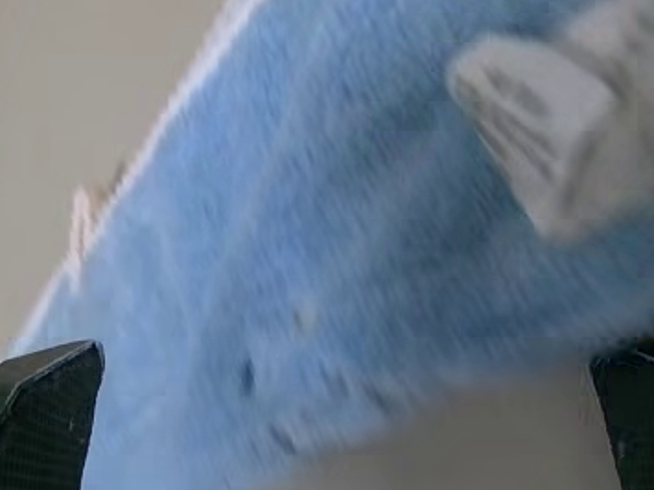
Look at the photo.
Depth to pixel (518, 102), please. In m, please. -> 0.078 m.
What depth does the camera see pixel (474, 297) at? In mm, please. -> 90 mm.
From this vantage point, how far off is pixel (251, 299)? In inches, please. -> 4.9 in.
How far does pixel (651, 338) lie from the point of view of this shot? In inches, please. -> 3.3 in.
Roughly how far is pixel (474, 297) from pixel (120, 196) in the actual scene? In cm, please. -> 13.3 cm.
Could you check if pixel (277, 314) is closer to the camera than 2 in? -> Nope.
